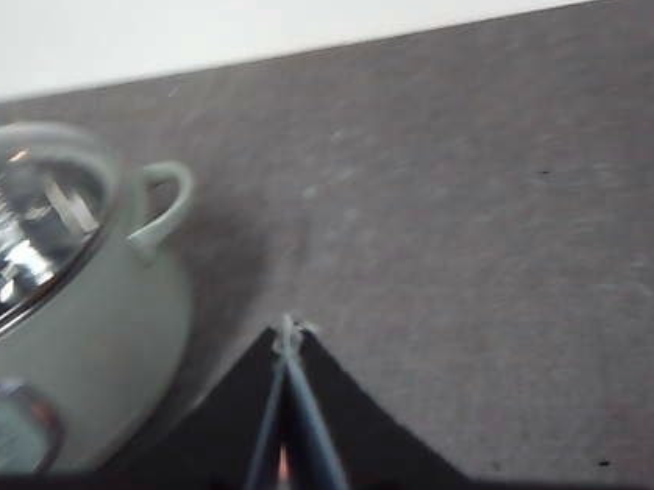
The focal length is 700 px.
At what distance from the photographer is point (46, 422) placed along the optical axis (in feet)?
1.170

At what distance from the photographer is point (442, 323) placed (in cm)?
45.2

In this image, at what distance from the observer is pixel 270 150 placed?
2.122ft

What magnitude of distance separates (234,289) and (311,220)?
0.087 metres

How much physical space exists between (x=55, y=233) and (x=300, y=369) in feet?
1.399

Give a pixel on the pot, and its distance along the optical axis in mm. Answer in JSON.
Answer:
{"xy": [95, 334], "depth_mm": 370}

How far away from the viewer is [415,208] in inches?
21.36

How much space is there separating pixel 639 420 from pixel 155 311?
10.60 inches

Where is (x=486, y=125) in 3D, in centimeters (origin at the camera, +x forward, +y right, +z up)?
(60.3, 13.6, 10.2)

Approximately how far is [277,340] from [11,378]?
0.875 feet

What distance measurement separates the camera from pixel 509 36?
2.328 ft

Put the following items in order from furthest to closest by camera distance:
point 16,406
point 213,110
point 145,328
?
point 213,110, point 145,328, point 16,406

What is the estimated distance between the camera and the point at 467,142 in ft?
1.939

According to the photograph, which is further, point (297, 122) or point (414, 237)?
point (297, 122)

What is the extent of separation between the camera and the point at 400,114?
645mm

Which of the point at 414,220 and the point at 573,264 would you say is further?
the point at 414,220

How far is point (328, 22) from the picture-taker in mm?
769

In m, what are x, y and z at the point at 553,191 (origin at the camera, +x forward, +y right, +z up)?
(0.522, 0.165, 0.040)
